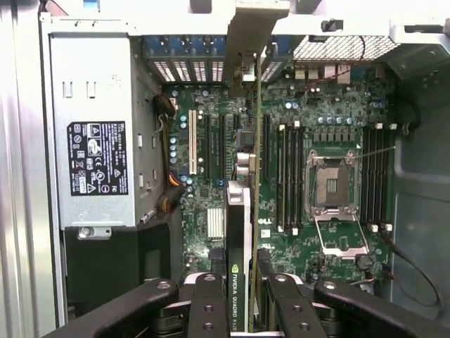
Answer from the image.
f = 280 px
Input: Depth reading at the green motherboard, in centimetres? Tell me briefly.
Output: From where the picture was taken, the green motherboard is about 38.9 centimetres away.
